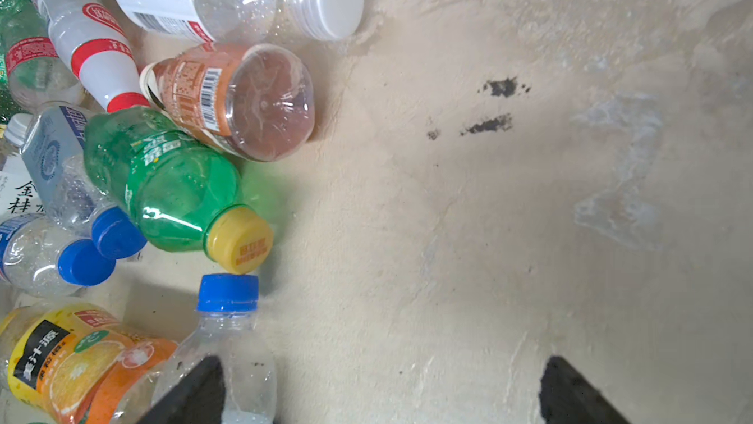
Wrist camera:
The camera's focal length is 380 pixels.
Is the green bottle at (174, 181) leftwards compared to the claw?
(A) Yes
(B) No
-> A
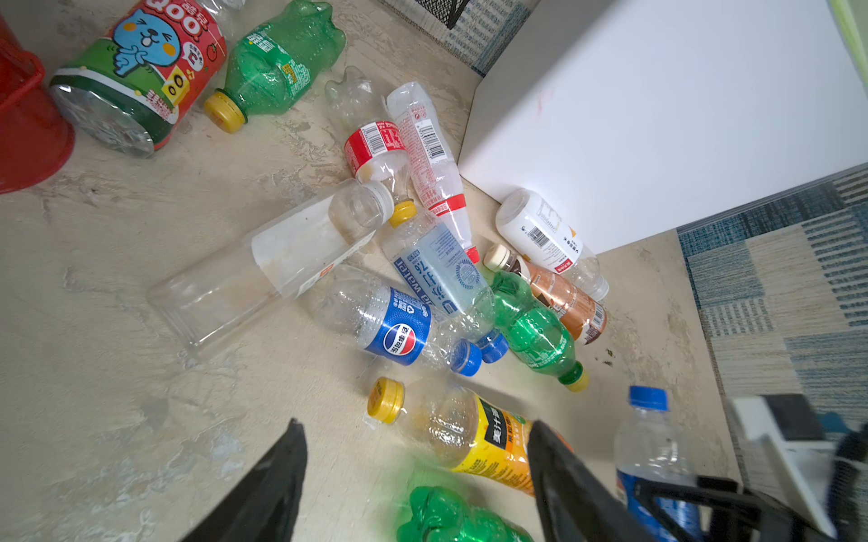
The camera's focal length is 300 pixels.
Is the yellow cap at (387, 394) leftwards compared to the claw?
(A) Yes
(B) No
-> A
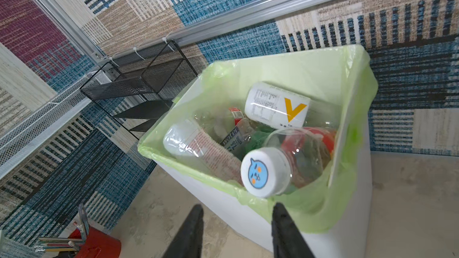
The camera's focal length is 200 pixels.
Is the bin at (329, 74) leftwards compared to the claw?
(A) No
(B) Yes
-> A
